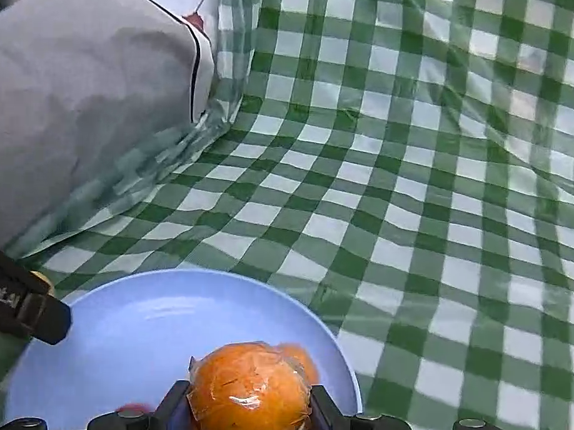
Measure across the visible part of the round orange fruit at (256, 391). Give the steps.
Real size ≈ 3.1 cm
Endpoints: (195, 417), (300, 374)
Apparent size = sqrt((300 - 195)^2 + (417 - 374)^2) = 113 px
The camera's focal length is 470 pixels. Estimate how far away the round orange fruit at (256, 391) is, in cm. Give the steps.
Depth = focal length * real size / apparent size = 470 * 3.1 / 113 = 12.9 cm
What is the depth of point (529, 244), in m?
0.390
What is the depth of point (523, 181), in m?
0.435
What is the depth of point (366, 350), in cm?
30.5
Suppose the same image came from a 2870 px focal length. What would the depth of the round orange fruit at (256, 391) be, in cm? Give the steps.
Depth = focal length * real size / apparent size = 2870 * 3.1 / 113 = 78.7 cm
